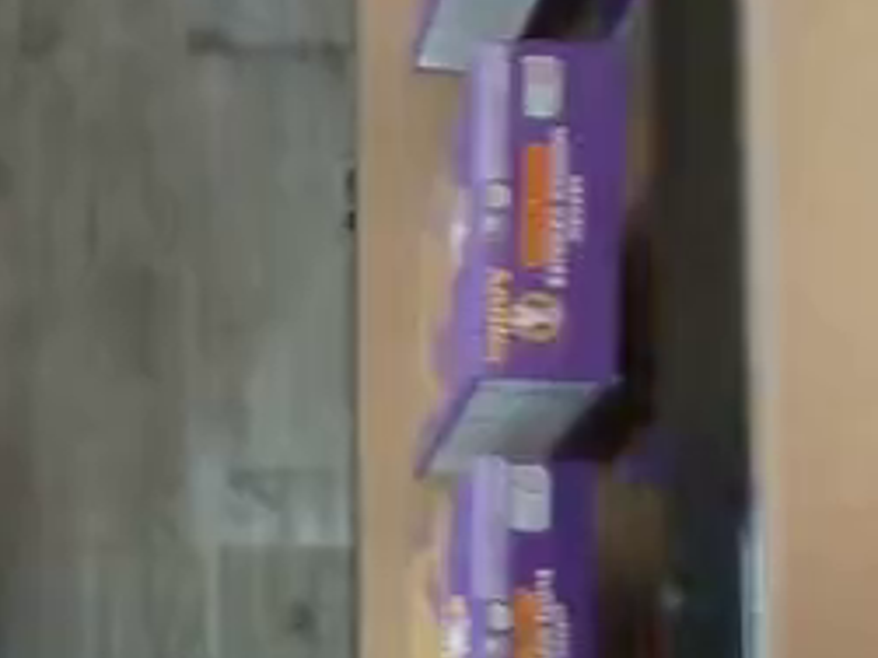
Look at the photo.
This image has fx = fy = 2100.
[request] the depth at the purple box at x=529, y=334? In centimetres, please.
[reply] 81.9 cm
